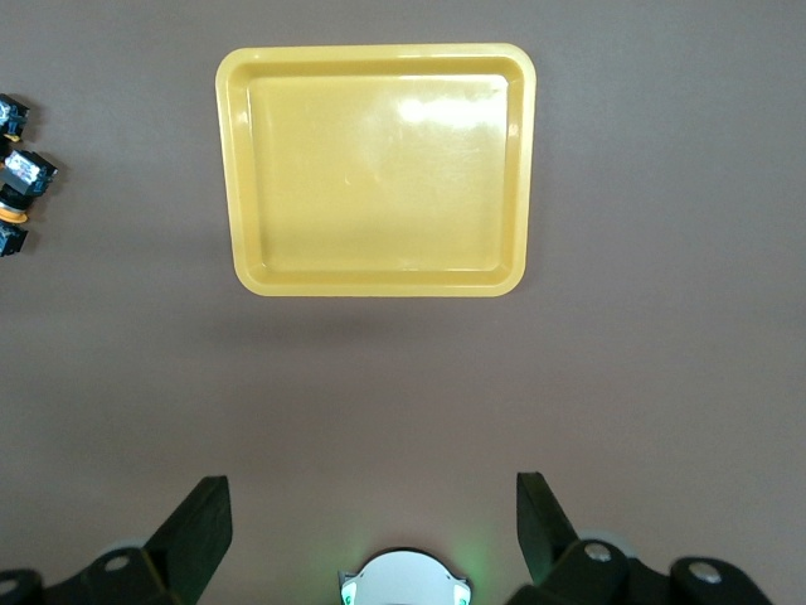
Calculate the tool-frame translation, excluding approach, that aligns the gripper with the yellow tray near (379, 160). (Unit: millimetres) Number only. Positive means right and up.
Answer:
-15, 175
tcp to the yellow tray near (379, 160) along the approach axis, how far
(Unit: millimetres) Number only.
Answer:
407
